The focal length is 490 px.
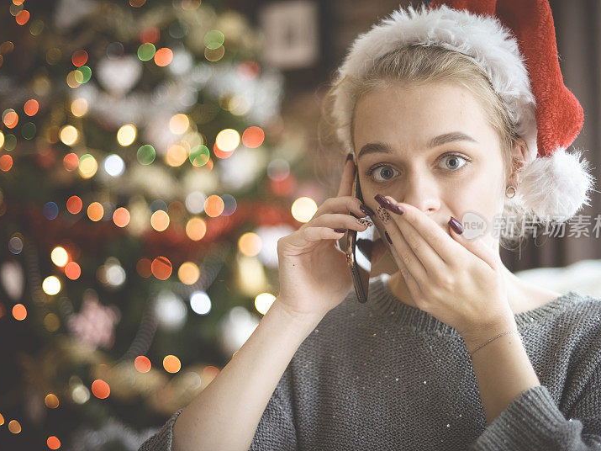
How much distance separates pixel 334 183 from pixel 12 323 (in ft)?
5.72

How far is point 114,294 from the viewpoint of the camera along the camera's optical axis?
6.96 ft

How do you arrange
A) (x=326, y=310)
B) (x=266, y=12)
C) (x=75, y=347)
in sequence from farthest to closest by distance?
(x=266, y=12), (x=75, y=347), (x=326, y=310)

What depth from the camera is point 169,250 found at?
6.75 feet

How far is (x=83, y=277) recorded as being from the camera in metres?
2.10

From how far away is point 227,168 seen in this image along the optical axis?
208 cm

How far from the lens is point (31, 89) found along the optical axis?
84.5 inches

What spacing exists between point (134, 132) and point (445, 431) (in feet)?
5.48

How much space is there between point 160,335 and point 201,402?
47.4 inches

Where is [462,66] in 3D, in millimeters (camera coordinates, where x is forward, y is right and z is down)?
(918, 307, -302)

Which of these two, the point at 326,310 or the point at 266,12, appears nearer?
the point at 326,310

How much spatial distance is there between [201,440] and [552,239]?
1.84 metres

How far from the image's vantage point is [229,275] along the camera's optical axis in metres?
2.07

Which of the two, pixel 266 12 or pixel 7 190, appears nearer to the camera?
pixel 7 190

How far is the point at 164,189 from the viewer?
2.01 m

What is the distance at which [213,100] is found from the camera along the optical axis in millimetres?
2077

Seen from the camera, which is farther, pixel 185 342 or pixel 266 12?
pixel 266 12

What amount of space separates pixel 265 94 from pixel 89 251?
101cm

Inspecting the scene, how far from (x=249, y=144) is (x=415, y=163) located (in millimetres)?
1336

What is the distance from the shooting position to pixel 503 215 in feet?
3.60

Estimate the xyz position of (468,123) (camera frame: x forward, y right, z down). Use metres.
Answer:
(0.87, 0.30, -0.18)

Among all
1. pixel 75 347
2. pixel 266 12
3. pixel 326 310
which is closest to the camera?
pixel 326 310

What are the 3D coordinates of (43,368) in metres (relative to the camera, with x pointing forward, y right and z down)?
(2.14, -1.11, 0.62)
